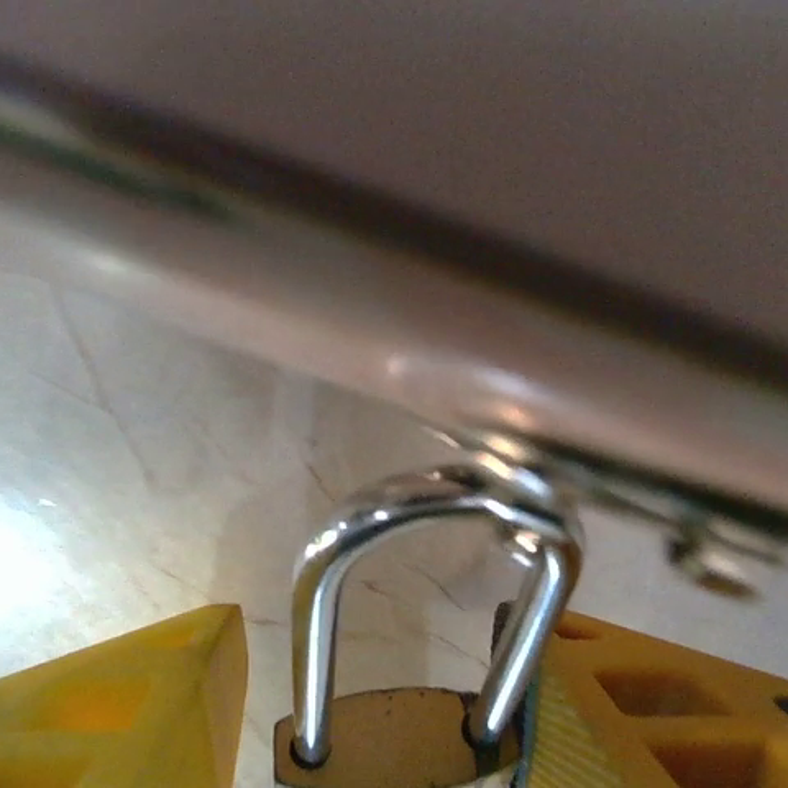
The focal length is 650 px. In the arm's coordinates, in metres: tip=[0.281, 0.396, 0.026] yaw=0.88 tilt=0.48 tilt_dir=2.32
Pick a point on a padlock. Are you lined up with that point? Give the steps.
Padlock: at (409, 737)
Spot straight below the gripper: (370, 639)
Gap right in the picture ≈ 0.004 m
Gap up in the picture ≈ -0.006 m
Picture right, in the arm's axes = (cos(yaw), sin(yaw)) = (cos(0.88), sin(0.88)) = (0.637, 0.771)
Picture up, in the arm's axes = (-sin(yaw), cos(yaw)) = (-0.771, 0.637)
Move = gap right × picture right + gap up × picture up = 0.004 × (0.637, 0.771) + (-0.006) × (-0.771, 0.637) = (0.007, -0.001) m
Goal = tip + move = (0.281, 0.396) + (0.007, -0.001) = (0.288, 0.395) m
Distance to move = √(0.007² + (-0.001)²) = 0.007 m
Lined up (within 0.02 m)? 0.007 < 0.02, so yes
